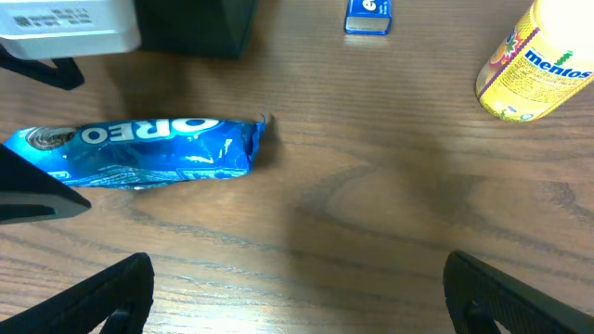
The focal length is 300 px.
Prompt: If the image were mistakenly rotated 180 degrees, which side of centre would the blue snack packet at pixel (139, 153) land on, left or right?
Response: right

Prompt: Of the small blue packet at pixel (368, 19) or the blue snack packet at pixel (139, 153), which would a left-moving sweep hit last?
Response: the blue snack packet

